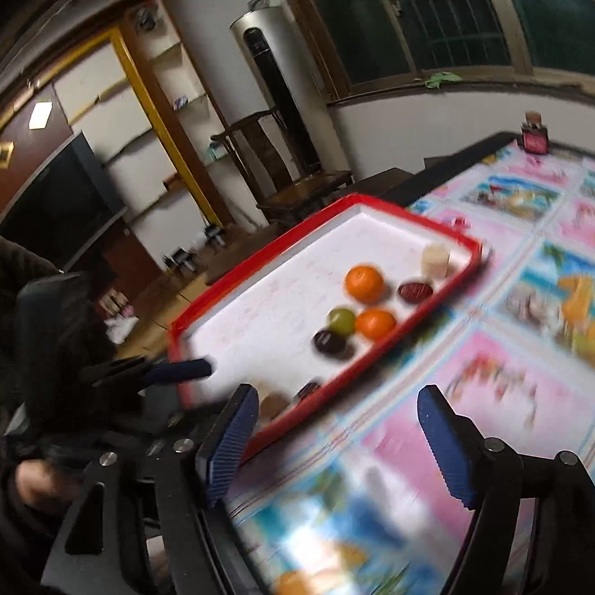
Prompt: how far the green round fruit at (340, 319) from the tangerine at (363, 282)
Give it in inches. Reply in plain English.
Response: Straight-line distance, the green round fruit at (340, 319) to the tangerine at (363, 282): 1.5 inches.

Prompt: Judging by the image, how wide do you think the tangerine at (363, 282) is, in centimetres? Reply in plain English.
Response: Measured across, the tangerine at (363, 282) comes to 3.6 centimetres.

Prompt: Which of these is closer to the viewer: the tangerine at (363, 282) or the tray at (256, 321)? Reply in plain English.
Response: The nearer to the camera, of the tangerine at (363, 282) and the tray at (256, 321), is the tangerine.

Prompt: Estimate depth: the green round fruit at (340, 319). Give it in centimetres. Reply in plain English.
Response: In this image, the depth of the green round fruit at (340, 319) is roughly 23.4 centimetres.

